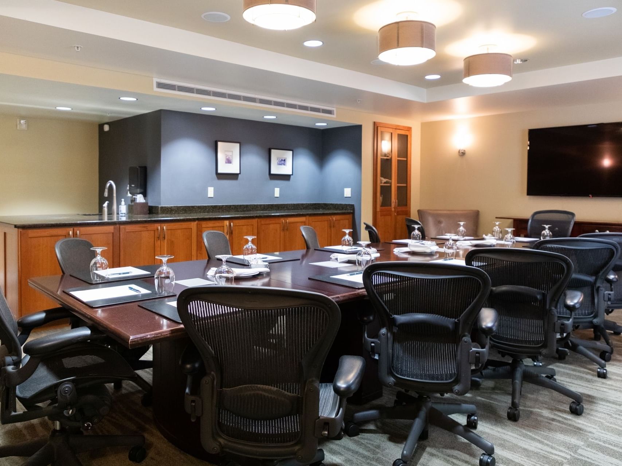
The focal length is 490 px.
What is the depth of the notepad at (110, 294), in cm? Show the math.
Edges: (75, 297), (145, 289)
Real span ≈ 34.1 cm
Span in pixels = sqrt((145 - 75)^2 + (297 - 289)^2) = 70 px
Depth = focal length * real span / span in pixels = 490 * 34.1 / 70 = 238.7 cm
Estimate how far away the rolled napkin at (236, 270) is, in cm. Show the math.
Edges: (207, 272), (268, 272)
Real span ≈ 35.3 cm
Span in pixels = 268 - 207 = 61 px
Depth = focal length * real span / span in pixels = 490 * 35.3 / 61 = 283.6 cm
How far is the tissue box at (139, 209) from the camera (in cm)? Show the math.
Edges: (128, 208), (148, 208)
Real span ≈ 24.7 cm
Span in pixels = 148 - 128 = 20 px
Depth = focal length * real span / span in pixels = 490 * 24.7 / 20 = 605.1 cm
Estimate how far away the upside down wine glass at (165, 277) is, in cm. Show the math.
Edges: (164, 254), (164, 294)
Real span ≈ 19.3 cm
Span in pixels = 294 - 254 = 40 px
Depth = focal length * real span / span in pixels = 490 * 19.3 / 40 = 236.4 cm
